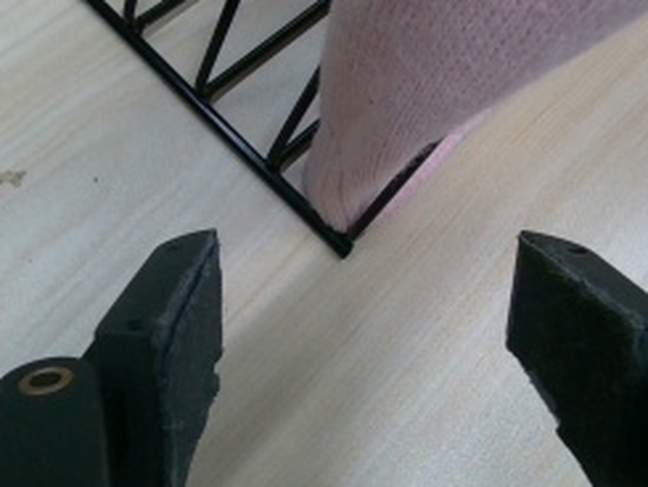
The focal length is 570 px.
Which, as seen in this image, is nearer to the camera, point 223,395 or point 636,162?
point 223,395

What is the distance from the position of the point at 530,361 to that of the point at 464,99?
0.156 ft

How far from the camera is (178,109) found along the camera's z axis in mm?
174

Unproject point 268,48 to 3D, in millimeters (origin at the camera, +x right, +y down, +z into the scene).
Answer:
(-18, -63, 183)

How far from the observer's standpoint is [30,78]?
171mm

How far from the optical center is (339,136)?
122mm

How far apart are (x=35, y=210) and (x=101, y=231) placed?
2.0cm

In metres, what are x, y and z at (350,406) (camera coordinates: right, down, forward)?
(0.007, 0.045, 0.158)

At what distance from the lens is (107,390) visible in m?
0.070

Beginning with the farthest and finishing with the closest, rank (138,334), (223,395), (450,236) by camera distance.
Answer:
(450,236)
(223,395)
(138,334)

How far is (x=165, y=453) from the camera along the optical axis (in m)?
0.072

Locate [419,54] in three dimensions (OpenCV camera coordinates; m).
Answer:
(0.015, -0.030, 0.092)

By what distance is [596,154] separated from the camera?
0.191m

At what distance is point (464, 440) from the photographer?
0.160 meters

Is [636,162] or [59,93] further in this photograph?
[636,162]

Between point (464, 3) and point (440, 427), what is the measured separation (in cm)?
11.6

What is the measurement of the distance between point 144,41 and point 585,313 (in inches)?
5.92

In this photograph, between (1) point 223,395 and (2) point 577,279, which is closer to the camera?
(2) point 577,279

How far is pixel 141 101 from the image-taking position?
17.3 cm

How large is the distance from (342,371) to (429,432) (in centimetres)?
2.9

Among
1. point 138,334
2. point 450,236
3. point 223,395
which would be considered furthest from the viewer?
point 450,236

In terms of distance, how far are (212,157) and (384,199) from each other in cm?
5.4

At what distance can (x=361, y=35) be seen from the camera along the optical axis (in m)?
0.100
